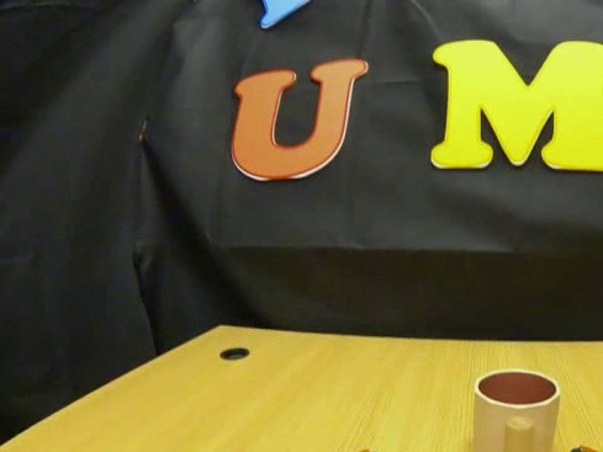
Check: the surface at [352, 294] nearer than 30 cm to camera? No
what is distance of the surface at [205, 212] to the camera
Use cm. Its depth is about 83.6 cm.
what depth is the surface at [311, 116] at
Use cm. Close to 78.4 cm.
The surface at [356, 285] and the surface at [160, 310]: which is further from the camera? The surface at [160, 310] is further away.
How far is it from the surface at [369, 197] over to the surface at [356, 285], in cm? 17.9 cm
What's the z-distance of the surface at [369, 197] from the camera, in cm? About 70.0 cm.
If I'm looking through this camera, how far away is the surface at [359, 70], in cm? Roughly 75.4 cm.
